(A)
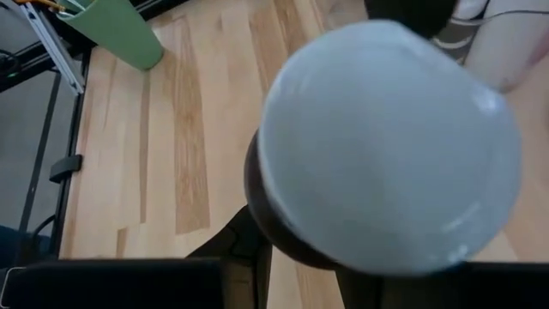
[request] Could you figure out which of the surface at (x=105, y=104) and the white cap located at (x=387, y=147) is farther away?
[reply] surface at (x=105, y=104)
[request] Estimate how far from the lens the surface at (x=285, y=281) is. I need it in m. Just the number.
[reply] 0.263
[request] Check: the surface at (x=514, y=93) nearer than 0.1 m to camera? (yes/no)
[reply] No
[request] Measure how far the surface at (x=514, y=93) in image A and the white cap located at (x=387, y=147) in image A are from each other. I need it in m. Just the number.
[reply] 0.292
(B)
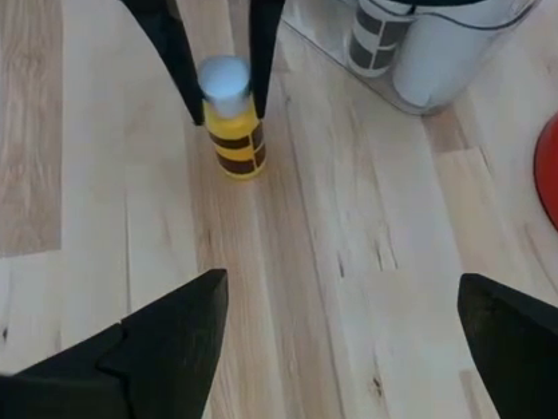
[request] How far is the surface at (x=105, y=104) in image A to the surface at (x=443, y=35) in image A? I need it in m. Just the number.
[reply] 0.484
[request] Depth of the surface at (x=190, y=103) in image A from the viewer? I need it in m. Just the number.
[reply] 0.393
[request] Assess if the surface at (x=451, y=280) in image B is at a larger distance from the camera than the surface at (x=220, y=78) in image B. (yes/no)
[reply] Yes
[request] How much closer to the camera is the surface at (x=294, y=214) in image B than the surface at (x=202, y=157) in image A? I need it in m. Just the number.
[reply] 0.051
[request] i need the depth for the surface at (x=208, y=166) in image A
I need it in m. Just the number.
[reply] 0.342
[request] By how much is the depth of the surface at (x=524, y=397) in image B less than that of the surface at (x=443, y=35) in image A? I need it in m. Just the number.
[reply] 0.171
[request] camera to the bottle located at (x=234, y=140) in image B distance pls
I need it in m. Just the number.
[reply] 0.249
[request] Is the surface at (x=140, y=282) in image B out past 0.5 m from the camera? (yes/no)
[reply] No
